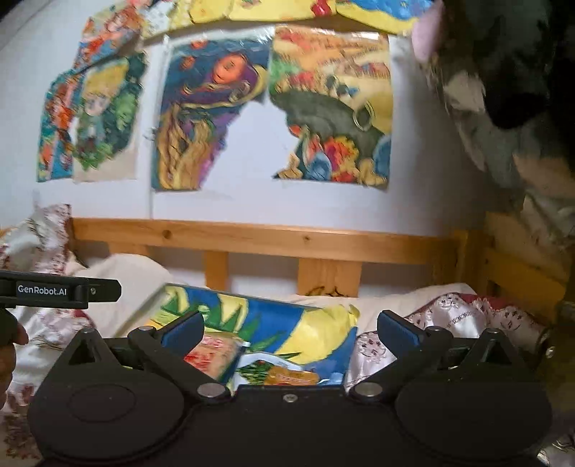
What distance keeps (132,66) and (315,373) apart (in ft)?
2.603

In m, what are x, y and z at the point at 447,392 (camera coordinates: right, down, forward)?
(0.037, 0.034, 0.048)

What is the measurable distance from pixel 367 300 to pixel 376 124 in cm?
34.9

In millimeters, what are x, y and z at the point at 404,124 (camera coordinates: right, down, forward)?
(236, -258, 482)

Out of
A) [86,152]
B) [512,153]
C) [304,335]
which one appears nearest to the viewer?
[512,153]

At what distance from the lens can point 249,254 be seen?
52.7cm

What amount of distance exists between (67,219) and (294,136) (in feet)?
1.946

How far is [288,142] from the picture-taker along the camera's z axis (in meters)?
0.518

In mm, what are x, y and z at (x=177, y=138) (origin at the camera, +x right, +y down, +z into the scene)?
(-256, -245, 529)

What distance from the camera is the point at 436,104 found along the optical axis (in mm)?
460

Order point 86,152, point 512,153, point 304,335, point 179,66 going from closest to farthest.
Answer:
point 512,153
point 304,335
point 179,66
point 86,152

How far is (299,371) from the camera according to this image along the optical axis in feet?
1.065

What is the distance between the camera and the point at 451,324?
29.4 centimetres

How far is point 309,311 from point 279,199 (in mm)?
245

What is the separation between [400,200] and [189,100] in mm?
511

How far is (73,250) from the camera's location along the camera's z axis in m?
0.520

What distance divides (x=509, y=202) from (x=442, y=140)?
228 millimetres

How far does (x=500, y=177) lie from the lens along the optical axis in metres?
0.300

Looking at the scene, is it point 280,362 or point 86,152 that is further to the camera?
point 86,152

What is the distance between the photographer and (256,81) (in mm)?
489

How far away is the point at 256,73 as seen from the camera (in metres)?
0.484

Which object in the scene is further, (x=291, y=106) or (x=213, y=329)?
(x=291, y=106)

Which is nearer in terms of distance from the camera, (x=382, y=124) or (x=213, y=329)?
(x=213, y=329)
